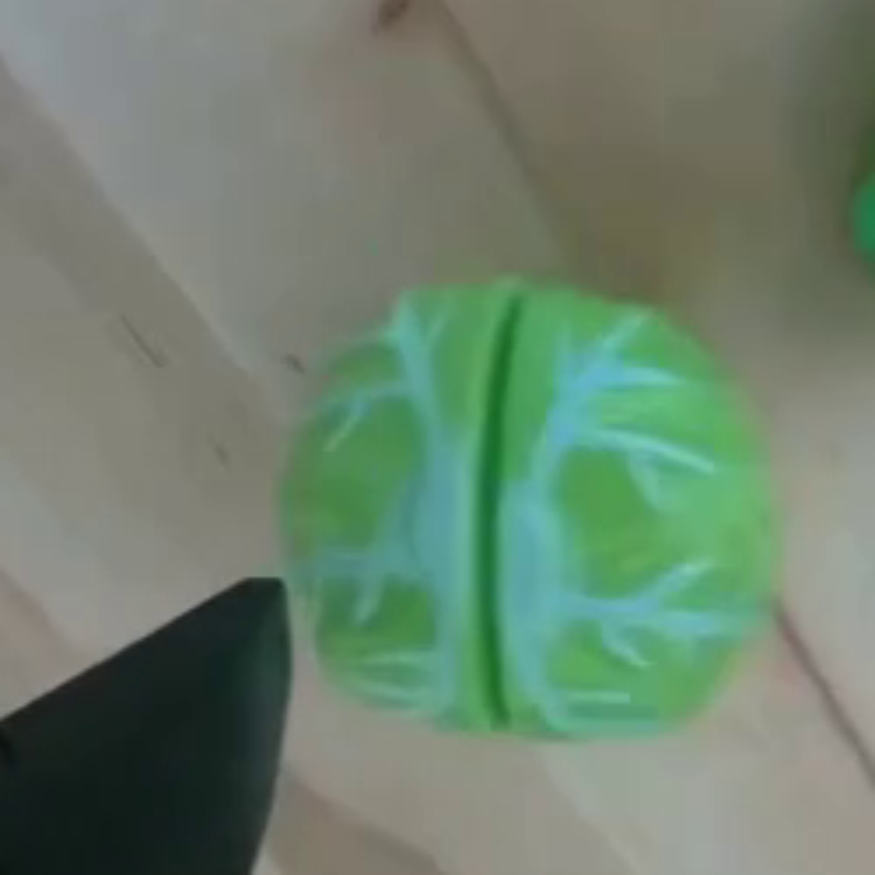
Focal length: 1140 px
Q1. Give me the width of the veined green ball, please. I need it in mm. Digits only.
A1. 48

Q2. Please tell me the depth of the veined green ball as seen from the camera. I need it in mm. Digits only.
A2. 101

